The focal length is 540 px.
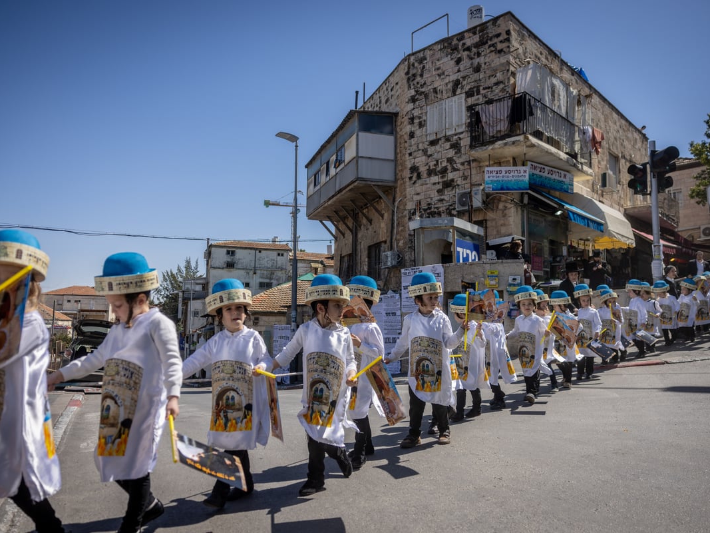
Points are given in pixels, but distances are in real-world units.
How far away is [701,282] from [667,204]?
1763 cm

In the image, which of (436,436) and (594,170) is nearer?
(436,436)

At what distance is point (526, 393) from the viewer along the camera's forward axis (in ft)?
29.5

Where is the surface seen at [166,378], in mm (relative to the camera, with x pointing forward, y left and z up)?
(3363, 1181, -697)

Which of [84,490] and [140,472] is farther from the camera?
[84,490]

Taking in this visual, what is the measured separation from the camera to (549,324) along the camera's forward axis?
9.02 meters

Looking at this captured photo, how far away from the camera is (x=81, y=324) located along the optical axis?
1840 centimetres

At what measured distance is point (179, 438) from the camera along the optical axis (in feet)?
10.8

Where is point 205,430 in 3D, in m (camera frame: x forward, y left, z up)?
(7.74, 2.14, -2.35)

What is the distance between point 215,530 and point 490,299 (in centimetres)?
625

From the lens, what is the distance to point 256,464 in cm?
555

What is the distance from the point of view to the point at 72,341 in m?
18.4

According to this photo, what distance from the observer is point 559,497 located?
4.25m

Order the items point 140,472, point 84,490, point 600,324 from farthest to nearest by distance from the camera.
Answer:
point 600,324, point 84,490, point 140,472

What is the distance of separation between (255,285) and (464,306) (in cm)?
5256

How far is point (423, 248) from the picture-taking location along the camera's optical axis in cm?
2002

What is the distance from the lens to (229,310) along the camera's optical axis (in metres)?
4.68

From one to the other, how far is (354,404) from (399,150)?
18.9 m

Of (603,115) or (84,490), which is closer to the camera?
(84,490)

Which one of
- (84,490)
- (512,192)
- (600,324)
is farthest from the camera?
(512,192)

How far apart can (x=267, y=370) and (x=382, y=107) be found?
22542 millimetres

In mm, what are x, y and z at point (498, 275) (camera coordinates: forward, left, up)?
(15998, -4198, -265)

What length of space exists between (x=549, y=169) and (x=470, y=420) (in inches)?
598
